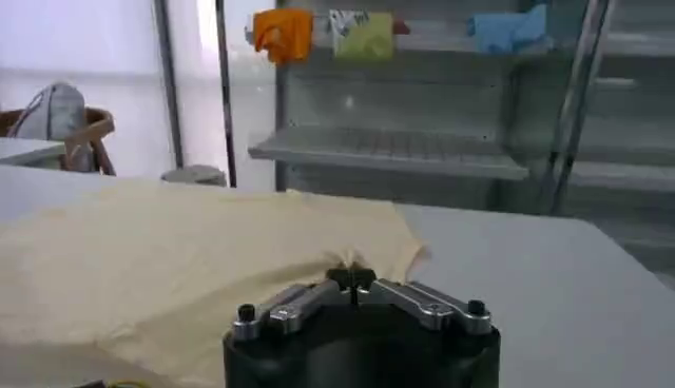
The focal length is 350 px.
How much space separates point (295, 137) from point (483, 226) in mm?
948

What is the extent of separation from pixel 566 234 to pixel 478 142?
912mm

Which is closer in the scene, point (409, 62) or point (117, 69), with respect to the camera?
point (409, 62)

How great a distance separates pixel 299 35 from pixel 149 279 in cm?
88.3

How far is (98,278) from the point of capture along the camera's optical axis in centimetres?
37.1

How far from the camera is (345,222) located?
1.710ft

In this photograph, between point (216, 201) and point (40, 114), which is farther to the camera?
point (40, 114)

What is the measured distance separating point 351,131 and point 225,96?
22.19 inches

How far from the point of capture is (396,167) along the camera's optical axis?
111.1 centimetres

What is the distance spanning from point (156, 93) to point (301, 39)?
3.995 feet

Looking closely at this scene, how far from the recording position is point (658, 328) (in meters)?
0.329

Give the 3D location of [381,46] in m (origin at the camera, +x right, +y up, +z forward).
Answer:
(0.115, 0.445, 1.010)

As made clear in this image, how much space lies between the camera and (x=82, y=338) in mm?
292

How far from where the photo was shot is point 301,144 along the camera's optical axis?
4.100 ft

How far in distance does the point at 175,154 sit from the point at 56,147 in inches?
41.97

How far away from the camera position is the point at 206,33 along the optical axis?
1.692 meters

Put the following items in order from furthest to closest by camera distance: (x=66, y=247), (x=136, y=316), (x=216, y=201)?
(x=216, y=201), (x=66, y=247), (x=136, y=316)

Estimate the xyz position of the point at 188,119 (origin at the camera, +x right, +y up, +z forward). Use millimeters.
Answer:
(-828, 437, 1877)

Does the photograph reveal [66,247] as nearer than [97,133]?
Yes

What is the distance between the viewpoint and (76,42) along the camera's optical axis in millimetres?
1864

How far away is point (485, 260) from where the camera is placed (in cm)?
43.4

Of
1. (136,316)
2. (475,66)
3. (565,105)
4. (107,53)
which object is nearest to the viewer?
(136,316)

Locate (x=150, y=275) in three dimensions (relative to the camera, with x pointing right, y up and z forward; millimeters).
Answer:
(-210, -82, 380)
